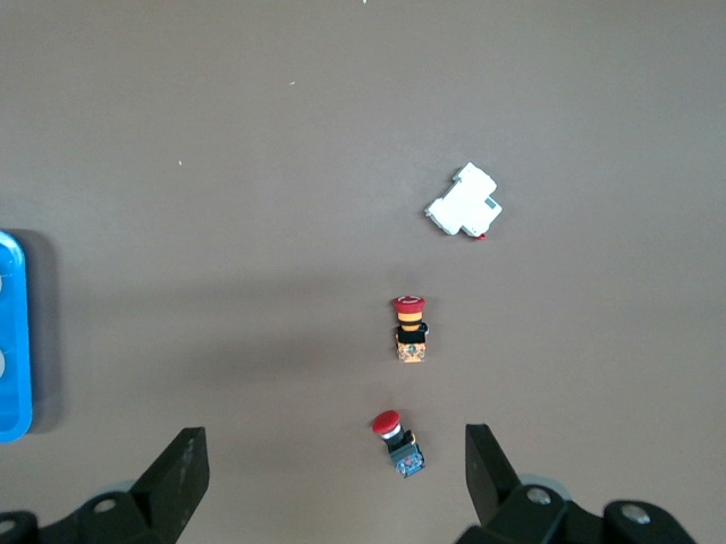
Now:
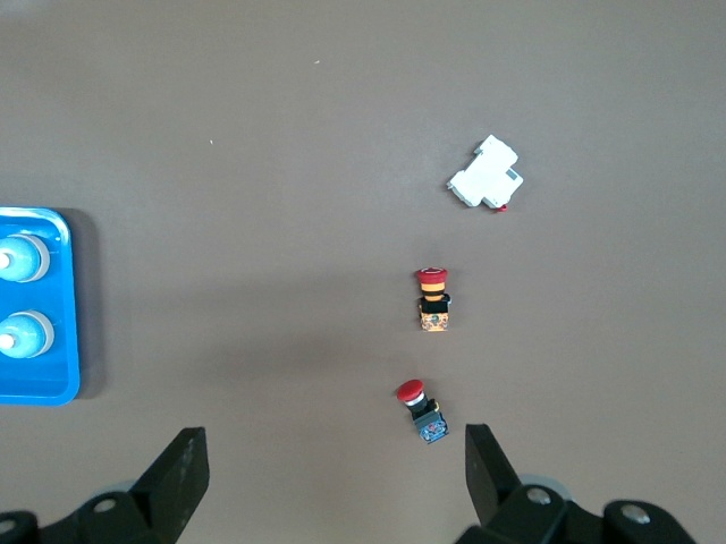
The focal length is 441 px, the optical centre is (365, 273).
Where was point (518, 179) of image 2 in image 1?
[497, 208]
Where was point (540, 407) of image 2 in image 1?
[518, 438]
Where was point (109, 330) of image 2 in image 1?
[66, 359]
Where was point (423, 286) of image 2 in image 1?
[400, 315]
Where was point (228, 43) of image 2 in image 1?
[199, 61]
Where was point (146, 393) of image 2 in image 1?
[107, 427]
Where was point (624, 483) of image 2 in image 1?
hidden
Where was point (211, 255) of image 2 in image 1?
[178, 281]
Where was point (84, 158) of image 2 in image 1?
[42, 176]
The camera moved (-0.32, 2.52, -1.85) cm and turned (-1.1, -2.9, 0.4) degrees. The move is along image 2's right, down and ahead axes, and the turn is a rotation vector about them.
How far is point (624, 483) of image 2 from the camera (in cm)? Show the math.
In image 1: hidden, so can't triangulate
Depth by eye ≈ 60.3 cm
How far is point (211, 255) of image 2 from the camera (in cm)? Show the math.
In image 1: (178, 281)
Lens distortion: small
Without the rotation = (178, 281) rotated by (1.1, 2.9, -0.4) degrees = (204, 274)
Disparity in y = 274 - 255 = 19 px
Pixels from centre = 274 - 273 = 1 px
Depth = (focal length × move down - pixels from centre × move ahead) / disparity = (441 × 2.52 - 1 × (-1.85)) / 19 = (1111.32 - (-1.85)) / 19 = 1113.17 / 19 = 58.6 cm
